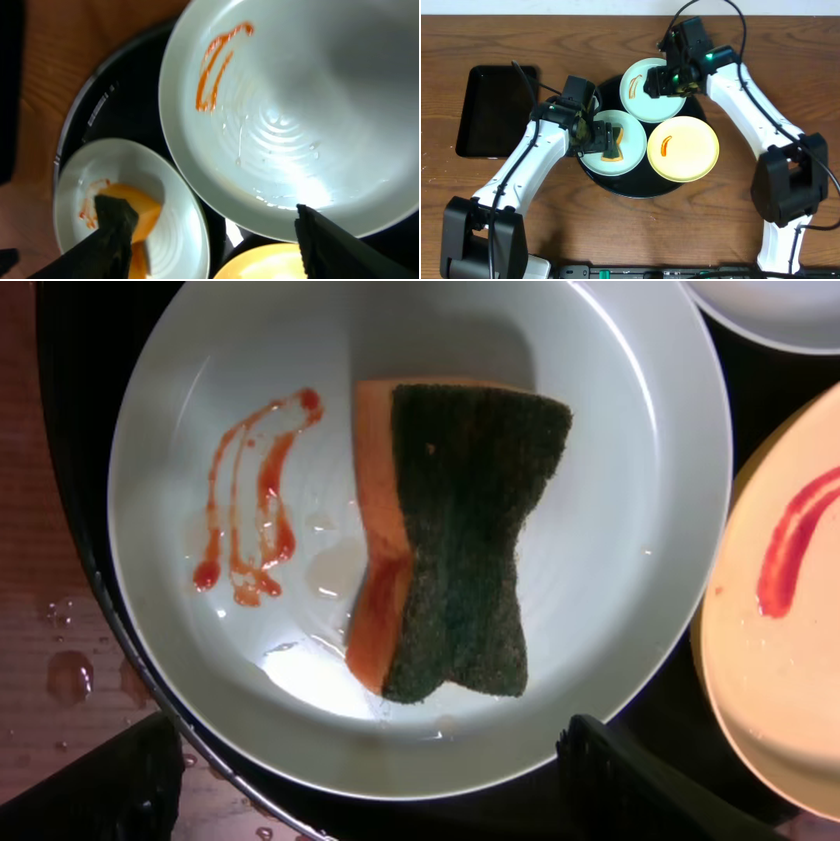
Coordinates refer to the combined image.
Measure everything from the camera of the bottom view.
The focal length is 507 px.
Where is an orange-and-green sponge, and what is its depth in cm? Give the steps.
Position in the image: (453, 537)
Endpoints: (452, 683), (464, 380)
Size in pixels = sqrt((464 - 452)**2 + (683 - 380)**2) = 303 px
Actual size ~ 8.4 cm
Distance = focal length * actual size / size in pixels = 507 * 8.4 / 303 = 14.1 cm
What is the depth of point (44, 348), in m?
0.131
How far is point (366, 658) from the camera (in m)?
0.156
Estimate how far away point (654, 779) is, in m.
0.069
